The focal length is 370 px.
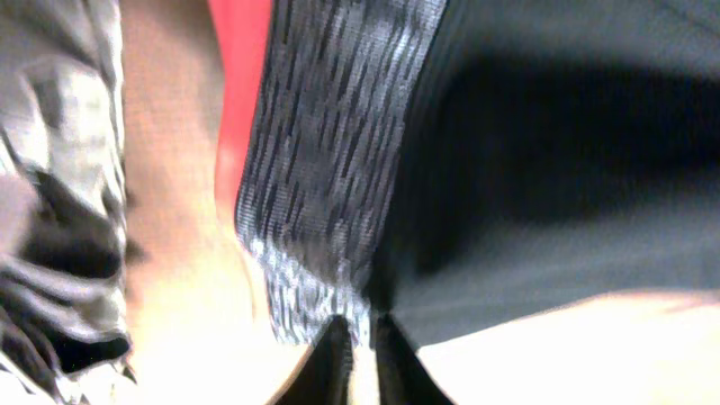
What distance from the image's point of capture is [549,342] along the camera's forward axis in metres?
0.197

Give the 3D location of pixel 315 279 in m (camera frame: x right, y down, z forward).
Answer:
(-0.017, 0.027, 0.131)

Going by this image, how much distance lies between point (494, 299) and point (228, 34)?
0.144 m

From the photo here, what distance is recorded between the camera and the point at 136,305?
0.516 feet

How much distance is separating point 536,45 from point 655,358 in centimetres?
22.5

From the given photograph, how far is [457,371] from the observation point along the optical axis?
216 mm

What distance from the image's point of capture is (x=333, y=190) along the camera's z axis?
0.113 meters

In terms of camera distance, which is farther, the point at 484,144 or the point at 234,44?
the point at 484,144

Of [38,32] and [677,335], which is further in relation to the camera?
[677,335]

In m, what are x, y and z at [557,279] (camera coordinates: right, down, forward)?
(0.083, 0.032, 0.154)

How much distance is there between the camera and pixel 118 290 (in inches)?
5.15

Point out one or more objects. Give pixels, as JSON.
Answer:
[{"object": "grey band", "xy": [326, 169]}]

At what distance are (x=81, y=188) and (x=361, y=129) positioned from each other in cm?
8.1

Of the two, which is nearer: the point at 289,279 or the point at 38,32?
the point at 38,32

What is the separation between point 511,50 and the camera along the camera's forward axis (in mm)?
95

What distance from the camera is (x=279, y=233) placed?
11.9 centimetres

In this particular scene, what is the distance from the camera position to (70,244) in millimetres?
103

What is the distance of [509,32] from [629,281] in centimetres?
13.3
